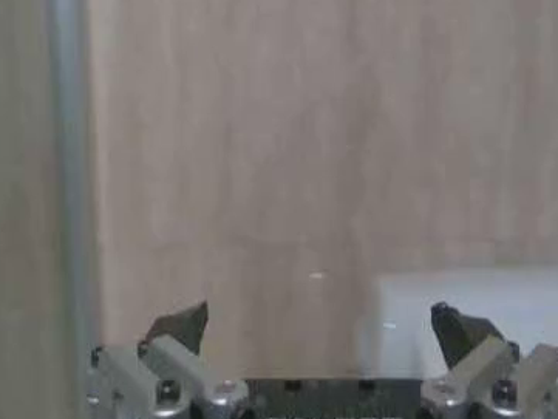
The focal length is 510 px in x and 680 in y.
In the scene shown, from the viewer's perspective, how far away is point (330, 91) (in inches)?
27.27

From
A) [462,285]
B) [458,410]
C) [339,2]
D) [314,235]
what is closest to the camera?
[458,410]

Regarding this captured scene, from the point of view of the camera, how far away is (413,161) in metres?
0.710

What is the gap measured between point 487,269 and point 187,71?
459mm

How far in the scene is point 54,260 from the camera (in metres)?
0.676

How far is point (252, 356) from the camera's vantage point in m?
0.754

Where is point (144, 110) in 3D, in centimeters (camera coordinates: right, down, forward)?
(-18.6, -10.4, 70.0)

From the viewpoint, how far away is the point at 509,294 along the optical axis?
56.8cm

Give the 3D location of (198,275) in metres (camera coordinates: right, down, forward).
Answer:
(-0.115, 0.071, 0.738)

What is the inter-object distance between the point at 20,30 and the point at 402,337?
518 millimetres

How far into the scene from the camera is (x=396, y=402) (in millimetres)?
137

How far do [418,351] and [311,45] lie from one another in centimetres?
34.2

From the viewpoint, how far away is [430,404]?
131 millimetres

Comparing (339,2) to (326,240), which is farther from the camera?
(326,240)

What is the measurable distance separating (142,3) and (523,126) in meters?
0.551

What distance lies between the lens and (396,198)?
2.358 feet

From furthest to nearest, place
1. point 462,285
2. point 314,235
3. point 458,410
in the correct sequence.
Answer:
point 314,235 → point 462,285 → point 458,410

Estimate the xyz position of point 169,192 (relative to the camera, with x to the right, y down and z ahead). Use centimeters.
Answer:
(-15.5, -1.9, 71.8)

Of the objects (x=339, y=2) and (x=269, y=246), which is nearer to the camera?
(x=339, y=2)

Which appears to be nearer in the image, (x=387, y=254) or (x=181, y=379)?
(x=181, y=379)

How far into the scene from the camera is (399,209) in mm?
721

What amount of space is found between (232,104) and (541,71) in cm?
44.1

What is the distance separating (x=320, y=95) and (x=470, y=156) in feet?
0.747
